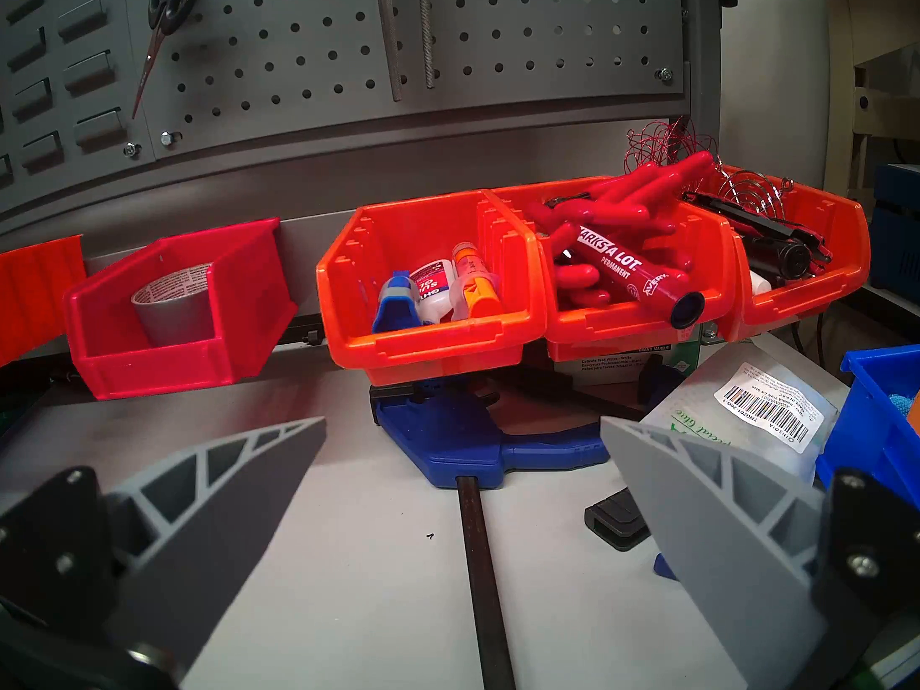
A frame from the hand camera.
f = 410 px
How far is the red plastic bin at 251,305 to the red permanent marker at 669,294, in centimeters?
23.8 centimetres
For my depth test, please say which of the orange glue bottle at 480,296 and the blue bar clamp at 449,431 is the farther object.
the blue bar clamp
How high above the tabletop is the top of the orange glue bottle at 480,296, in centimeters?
12.9 centimetres
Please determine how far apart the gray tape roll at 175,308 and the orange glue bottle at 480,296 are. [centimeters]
18.9 centimetres
